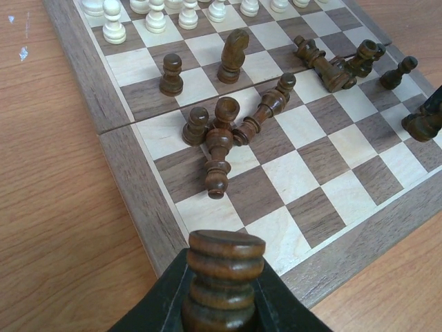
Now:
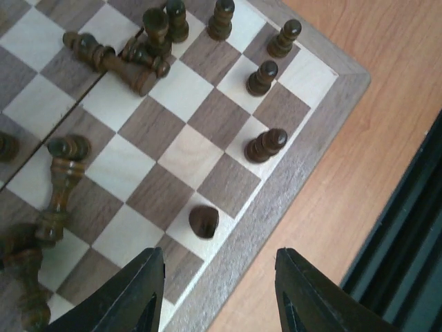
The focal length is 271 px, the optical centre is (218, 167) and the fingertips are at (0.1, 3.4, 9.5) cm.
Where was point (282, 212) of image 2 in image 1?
[418, 222]
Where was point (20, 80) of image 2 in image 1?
[253, 48]
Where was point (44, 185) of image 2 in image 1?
[246, 108]
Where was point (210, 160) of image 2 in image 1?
[366, 155]
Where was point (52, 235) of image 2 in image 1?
[249, 134]
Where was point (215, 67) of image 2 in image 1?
[381, 101]
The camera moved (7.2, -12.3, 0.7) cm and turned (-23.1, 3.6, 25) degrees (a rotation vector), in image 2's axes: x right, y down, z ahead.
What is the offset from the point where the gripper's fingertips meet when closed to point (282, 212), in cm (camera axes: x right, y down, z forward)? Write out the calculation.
Same point in image 1: (418, 222)
Lens distortion: small
Without the rotation = (418, 222) rotated by (23.1, -3.6, -25) degrees = (385, 26)
Parallax in y = 26 - 212 = -186 px
Pixels from centre = 26 - 167 = -141 px
Depth = (focal length · move down - pixels from centre · move ahead) / parallax = (271 · (-12.3) - (-141) · 0.7) / (-186) = (-3333.3 - (-98.7)) / (-186) = -3234.6 / (-186) = 17.4 cm
Right of the camera = (x - centre x) · depth / focal length = (282 - 218) · 17.4 / 271 = 4.1 cm
Down from the camera = (y - centre y) · depth / focal length = (212 - 167) · 17.4 / 271 = 2.9 cm
From the fingertips = (right, down, depth) - fingertips = (4.1, 2.9, 17.4) - (0.1, 3.4, 9.5) = (4.0, -0.5, 7.9) cm
Between the fingers? no
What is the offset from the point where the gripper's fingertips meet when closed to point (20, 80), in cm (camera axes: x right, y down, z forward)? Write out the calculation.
Same point in image 1: (253, 48)
Lens distortion: small
Without the rotation = (253, 48) rotated by (23.1, -3.6, -25) degrees = (144, -119)
Parallax in y = -119 - 80 = -199 px
Pixels from centre = -119 - 167 = -286 px
Depth = (focal length · move down - pixels from centre · move ahead) / parallax = (271 · (-12.3) - (-286) · 0.7) / (-199) = (-3333.3 - (-200.2)) / (-199) = -3133.1 / (-199) = 15.7 cm
Right of the camera = (x - centre x) · depth / focal length = (20 - 218) · 15.7 / 271 = -11.5 cm
Down from the camera = (y - centre y) · depth / focal length = (80 - 167) · 15.7 / 271 = -5.0 cm
From the fingertips = (right, down, depth) - fingertips = (-11.5, -5.0, 15.7) - (0.1, 3.4, 9.5) = (-11.6, -8.4, 6.2) cm
Between the fingers? no
